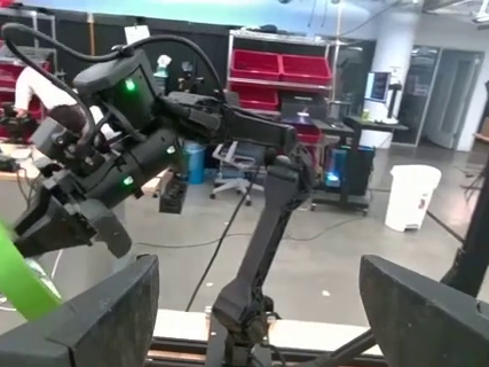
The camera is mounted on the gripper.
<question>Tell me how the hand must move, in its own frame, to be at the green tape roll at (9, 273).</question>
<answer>18.6 centimeters left / 9.2 centimeters down / 16.1 centimeters forward</answer>
